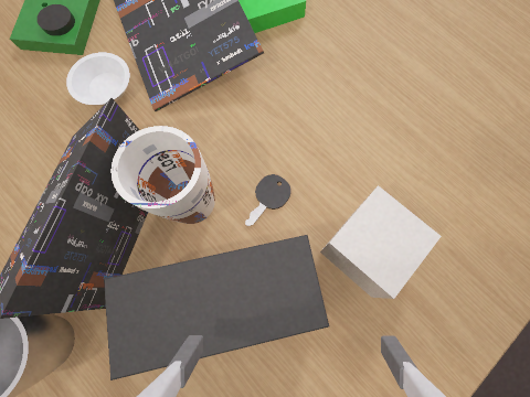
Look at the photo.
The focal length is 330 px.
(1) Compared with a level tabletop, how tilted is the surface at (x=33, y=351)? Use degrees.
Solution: approximately 88 deg
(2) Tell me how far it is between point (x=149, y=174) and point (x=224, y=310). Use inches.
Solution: approximately 4 in
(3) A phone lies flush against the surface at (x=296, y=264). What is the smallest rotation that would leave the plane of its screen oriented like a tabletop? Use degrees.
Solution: approximately 0 deg
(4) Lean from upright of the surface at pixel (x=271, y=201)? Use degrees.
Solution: approximately 89 deg
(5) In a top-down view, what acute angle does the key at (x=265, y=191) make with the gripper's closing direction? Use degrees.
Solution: approximately 54 deg
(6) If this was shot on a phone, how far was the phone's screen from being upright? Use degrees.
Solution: approximately 74 deg
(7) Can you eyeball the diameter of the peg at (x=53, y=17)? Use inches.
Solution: approximately 1 in
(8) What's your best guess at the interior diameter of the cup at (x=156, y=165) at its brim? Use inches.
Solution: approximately 2 in
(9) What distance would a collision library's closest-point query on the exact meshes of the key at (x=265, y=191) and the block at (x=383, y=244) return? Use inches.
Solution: approximately 2 in
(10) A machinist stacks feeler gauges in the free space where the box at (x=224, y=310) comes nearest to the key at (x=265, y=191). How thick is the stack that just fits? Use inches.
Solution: approximately 1 in
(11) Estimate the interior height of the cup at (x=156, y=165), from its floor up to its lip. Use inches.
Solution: approximately 3 in
